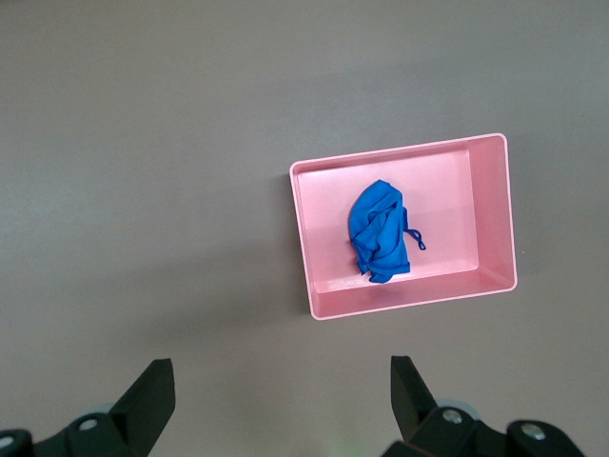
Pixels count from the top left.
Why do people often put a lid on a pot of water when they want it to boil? A lid traps heat and steam, so the water boils sooner.
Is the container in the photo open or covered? It is open at the top, with no lid on it.
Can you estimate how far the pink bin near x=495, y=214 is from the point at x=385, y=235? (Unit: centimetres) 17.7 cm
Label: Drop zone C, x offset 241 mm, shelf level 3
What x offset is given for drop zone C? The x offset for drop zone C is 241 mm.
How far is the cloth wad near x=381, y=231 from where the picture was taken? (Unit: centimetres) 59.8 cm
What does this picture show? It shows a pink rectangular bin holding a crumpled blue cloth item on a grey surface, with two black gripper fingers at the bottom edge.
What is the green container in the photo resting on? The container is pink, not green, and it rests on a plain grey surface.
